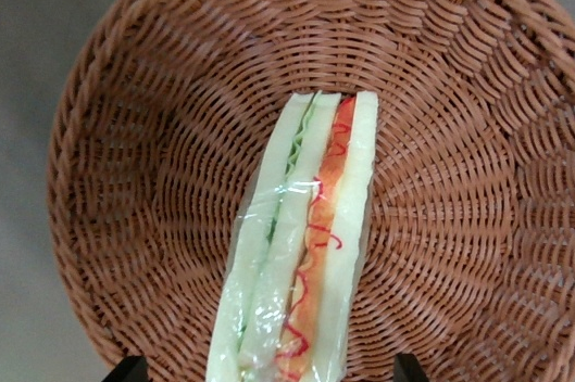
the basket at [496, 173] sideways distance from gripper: 10.7 centimetres right
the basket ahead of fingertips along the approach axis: 8.0 centimetres
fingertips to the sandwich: 4.1 centimetres
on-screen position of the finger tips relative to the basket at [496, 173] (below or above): below
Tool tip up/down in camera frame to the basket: up
